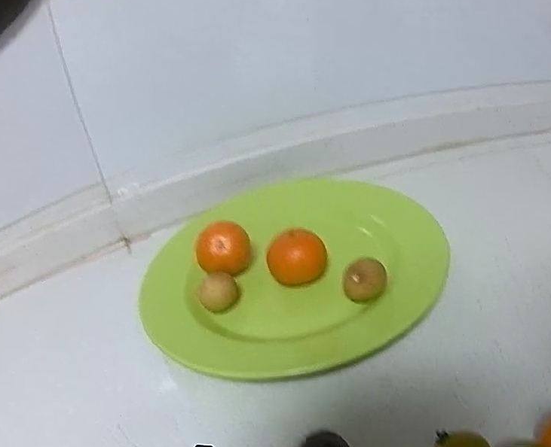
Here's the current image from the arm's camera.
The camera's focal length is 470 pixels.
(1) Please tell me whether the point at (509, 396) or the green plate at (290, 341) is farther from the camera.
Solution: the green plate at (290, 341)
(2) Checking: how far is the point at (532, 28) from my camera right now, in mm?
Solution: around 437 millimetres
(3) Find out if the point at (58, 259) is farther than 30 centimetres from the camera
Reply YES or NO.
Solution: YES
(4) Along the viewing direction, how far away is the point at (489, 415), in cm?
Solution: around 19.9 centimetres
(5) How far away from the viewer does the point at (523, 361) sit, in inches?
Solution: around 8.7 inches
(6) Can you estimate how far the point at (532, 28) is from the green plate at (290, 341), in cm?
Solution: around 44.1 centimetres
